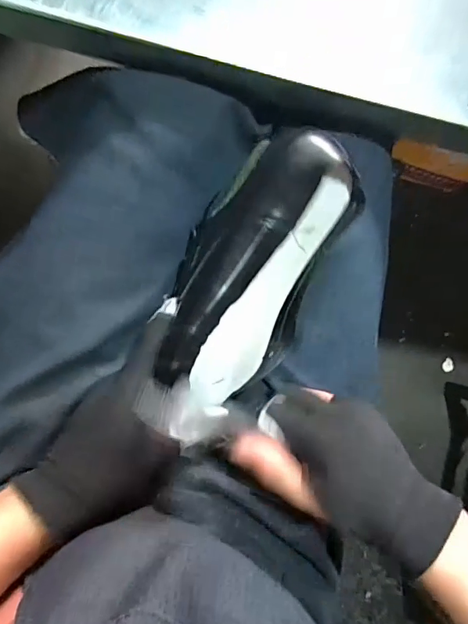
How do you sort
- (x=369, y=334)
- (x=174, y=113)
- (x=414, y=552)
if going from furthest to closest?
(x=369, y=334) → (x=174, y=113) → (x=414, y=552)

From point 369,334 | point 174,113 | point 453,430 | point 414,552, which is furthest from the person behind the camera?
point 453,430

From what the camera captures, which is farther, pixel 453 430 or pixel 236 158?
pixel 453 430

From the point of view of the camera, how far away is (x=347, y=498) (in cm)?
29.6

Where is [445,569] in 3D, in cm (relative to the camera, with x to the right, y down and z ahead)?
(12.7, 15.5, 27.3)

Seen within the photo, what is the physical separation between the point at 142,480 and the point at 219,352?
0.100 meters

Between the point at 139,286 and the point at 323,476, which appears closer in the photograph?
the point at 323,476

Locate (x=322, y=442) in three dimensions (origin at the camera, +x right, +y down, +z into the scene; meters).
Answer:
(0.059, 0.087, 0.305)

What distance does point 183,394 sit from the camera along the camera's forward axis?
320 mm

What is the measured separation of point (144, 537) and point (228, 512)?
79 mm

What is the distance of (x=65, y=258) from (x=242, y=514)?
0.771ft

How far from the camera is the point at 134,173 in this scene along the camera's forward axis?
33.7cm

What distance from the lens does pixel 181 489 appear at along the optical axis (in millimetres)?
334

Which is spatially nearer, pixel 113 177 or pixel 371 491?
pixel 371 491

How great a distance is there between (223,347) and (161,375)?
1.91 inches

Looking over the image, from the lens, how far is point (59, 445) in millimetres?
314

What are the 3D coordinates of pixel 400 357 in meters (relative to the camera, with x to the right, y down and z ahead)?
(0.433, 0.117, 1.180)

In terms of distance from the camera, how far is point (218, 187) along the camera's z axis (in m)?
0.365

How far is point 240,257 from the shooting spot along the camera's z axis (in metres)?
0.310

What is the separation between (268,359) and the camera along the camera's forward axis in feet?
1.192

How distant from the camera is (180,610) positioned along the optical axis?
0.233 metres

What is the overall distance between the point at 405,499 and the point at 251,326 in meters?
0.157

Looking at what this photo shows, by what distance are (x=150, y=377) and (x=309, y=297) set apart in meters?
0.138
